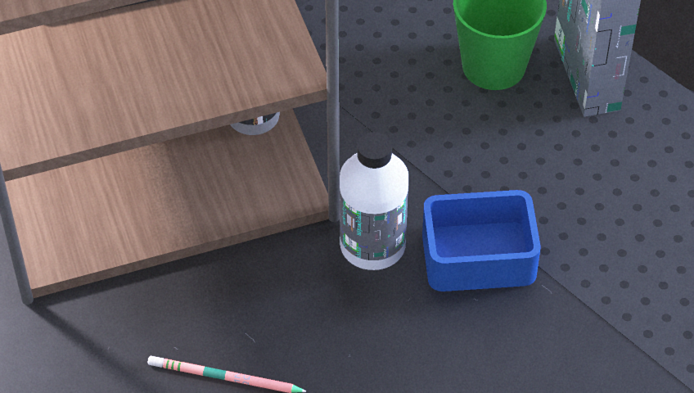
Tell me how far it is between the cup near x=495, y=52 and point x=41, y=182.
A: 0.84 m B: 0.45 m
B: 0.45 m
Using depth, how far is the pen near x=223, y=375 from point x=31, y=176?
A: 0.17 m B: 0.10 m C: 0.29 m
C: 0.29 m
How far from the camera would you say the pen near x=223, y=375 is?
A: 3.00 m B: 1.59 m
B: 1.59 m
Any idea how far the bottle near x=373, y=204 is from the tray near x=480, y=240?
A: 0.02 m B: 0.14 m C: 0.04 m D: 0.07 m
B: 0.14 m
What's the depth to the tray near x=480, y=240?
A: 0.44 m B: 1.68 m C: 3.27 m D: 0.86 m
B: 1.68 m
